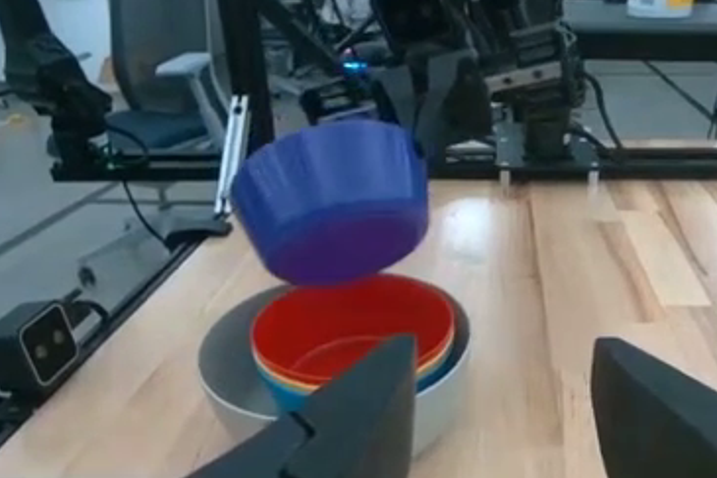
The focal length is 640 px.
Query: State the distance between the gripper fingertips and the red bowl at (x=354, y=323). I need it in cm.
Result: 31.6 cm
